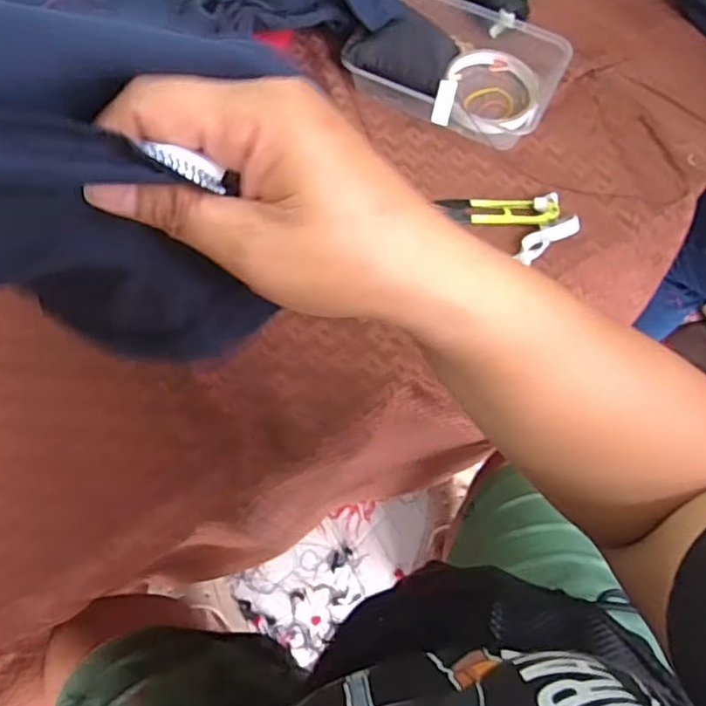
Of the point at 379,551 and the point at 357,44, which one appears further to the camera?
the point at 379,551

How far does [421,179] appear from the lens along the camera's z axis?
516mm

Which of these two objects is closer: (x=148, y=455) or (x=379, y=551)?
(x=148, y=455)

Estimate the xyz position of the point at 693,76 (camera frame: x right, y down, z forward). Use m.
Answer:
(0.309, -0.253, 0.573)

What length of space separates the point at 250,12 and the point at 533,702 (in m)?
0.490

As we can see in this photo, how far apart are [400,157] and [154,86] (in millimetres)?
376

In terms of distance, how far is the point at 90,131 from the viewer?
0.159 metres

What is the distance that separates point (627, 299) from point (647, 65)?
0.720 ft

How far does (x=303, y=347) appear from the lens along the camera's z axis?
1.451 feet

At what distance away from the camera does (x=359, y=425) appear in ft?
1.457

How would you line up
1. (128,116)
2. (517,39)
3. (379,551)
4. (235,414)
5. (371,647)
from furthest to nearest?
(379,551) → (517,39) → (235,414) → (371,647) → (128,116)

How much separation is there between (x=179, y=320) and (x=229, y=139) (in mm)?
85

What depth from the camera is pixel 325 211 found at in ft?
0.601

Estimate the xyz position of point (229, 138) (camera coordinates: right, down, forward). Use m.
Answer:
(-0.036, -0.063, 0.180)

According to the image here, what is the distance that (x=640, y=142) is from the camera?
1.775ft

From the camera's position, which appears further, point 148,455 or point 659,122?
point 659,122

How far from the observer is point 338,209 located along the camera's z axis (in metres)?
0.184

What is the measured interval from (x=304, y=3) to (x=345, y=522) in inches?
31.22

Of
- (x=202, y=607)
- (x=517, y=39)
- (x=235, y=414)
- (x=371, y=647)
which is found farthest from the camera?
(x=202, y=607)

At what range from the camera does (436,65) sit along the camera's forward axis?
0.516 metres

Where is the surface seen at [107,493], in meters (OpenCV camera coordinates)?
(-0.152, 0.086, 0.389)

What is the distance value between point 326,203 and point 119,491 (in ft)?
0.920

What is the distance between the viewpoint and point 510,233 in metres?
0.503
